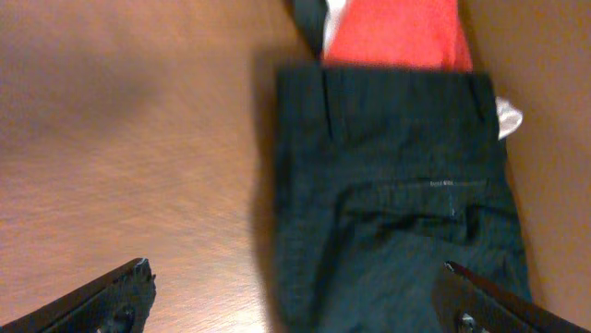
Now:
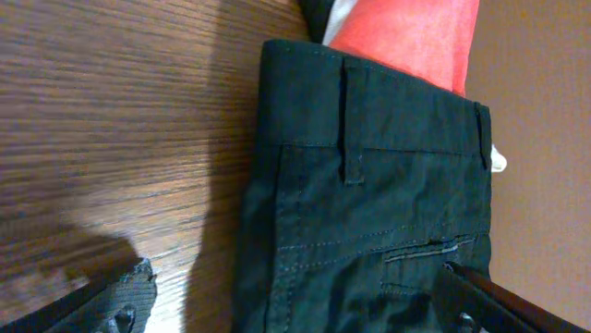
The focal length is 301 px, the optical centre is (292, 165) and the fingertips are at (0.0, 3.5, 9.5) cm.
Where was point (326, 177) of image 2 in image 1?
[319, 136]
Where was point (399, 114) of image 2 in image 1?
[374, 93]
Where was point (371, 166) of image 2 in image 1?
[353, 128]
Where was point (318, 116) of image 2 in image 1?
[310, 103]
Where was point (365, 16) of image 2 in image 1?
[345, 36]
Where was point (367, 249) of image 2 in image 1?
[357, 181]
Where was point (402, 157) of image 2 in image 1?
[381, 120]
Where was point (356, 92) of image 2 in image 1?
[334, 87]
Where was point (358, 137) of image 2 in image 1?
[340, 110]
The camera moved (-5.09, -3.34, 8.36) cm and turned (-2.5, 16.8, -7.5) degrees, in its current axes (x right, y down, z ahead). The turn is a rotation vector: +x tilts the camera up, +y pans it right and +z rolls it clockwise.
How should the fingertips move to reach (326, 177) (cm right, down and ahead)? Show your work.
Same point in image 1: (319, 136)
Lens distortion: small
With the camera's turn undone = (319, 136) rotated by (2.5, -16.8, 7.5) degrees = (235, 120)
Disparity in x = 235 - 326 = -91 px
Pixels from centre = 235 - 292 = -57 px
Depth = (focal length * move right - pixels from centre * move ahead) / disparity = (301 * (-5.09) - (-57) * 8.36) / (-91) = (-1532.09 - (-476.52)) / (-91) = -1055.57 / (-91) = 11.6 cm
Right of the camera = (x - centre x) * depth / focal length = (326 - 292) * 11.6 / 301 = 1.3 cm
Down from the camera = (y - centre y) * depth / focal length = (177 - 165) * 11.6 / 301 = 0.5 cm
From the fingertips = (right, down, depth) - fingertips = (1.3, 0.5, 11.6) - (0.0, 3.5, 9.5) = (1.3, -3.0, 2.1) cm
Would closing now pinch that exact spot? no
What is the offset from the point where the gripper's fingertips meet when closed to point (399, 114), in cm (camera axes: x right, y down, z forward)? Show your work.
Same point in image 1: (374, 93)
Lens distortion: small
With the camera's turn undone = (374, 93) rotated by (2.5, -16.8, 7.5) degrees = (294, 87)
Disparity in x = 294 - 399 = -105 px
Pixels from centre = 294 - 292 = 2 px
Depth = (focal length * move right - pixels from centre * move ahead) / disparity = (301 * (-5.09) - 2 * 8.36) / (-105) = (-1532.09 - 16.72) / (-105) = -1548.81 / (-105) = 14.8 cm
Right of the camera = (x - centre x) * depth / focal length = (399 - 292) * 14.8 / 301 = 5.3 cm
Down from the camera = (y - centre y) * depth / focal length = (114 - 165) * 14.8 / 301 = -2.5 cm
From the fingertips = (right, down, depth) - fingertips = (5.3, -2.5, 14.8) - (0.0, 3.5, 9.5) = (5.3, -6.0, 5.3) cm
Would closing now pinch that exact spot? no
